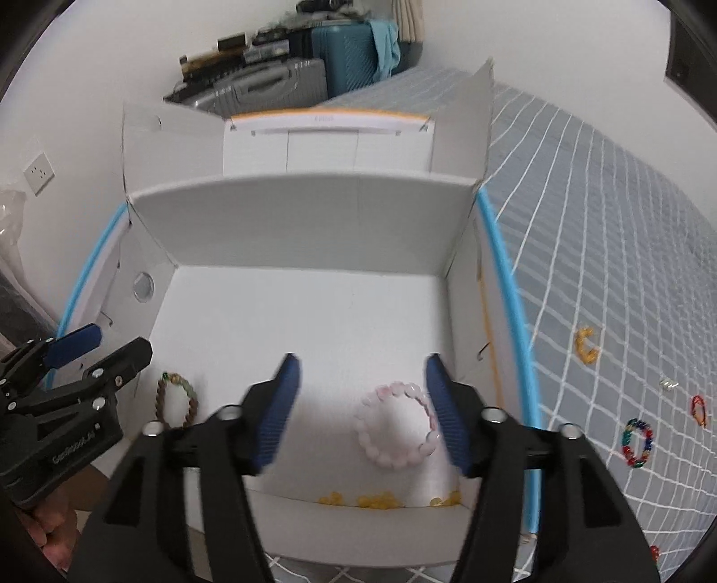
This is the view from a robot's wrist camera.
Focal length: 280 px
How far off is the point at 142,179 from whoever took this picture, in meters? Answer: ~0.20m
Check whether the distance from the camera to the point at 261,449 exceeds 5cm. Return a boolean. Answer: True
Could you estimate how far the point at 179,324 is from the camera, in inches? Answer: ~10in
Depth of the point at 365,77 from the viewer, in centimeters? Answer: ~72cm
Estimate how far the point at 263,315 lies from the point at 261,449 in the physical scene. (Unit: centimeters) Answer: ~21cm
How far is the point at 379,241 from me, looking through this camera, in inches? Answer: ~10in
